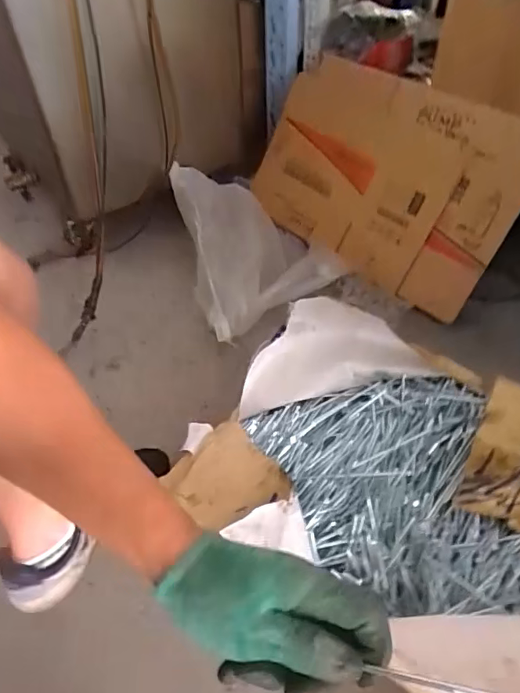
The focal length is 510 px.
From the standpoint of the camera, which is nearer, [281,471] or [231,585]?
[231,585]

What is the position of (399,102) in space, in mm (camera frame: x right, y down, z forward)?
(293, -510, 1114)

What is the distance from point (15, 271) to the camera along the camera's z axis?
0.459m

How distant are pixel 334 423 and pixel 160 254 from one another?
75.7 cm

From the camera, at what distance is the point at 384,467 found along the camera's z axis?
2.302ft

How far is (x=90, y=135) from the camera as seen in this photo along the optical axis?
3.510 feet

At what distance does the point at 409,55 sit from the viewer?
1.327m

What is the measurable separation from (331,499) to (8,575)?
1.455 feet

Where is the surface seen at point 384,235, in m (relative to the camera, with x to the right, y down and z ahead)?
(0.284, -0.251, 1.184)

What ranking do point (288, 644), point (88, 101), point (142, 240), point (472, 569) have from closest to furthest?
point (288, 644), point (472, 569), point (88, 101), point (142, 240)

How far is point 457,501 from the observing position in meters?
0.656

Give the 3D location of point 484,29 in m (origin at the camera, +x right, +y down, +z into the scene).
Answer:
(0.401, -0.563, 0.953)

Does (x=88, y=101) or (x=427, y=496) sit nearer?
(x=427, y=496)

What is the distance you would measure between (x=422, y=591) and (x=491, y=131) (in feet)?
2.708

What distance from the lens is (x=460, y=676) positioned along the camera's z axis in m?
0.495

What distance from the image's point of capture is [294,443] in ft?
2.421

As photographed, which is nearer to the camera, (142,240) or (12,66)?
(12,66)

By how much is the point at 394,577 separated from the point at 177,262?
0.943m

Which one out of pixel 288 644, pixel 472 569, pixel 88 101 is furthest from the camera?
pixel 88 101

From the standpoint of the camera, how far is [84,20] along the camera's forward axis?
3.080 feet

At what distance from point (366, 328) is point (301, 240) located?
0.579 metres

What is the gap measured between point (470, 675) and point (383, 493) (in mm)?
238

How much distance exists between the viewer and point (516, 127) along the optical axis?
94.2cm
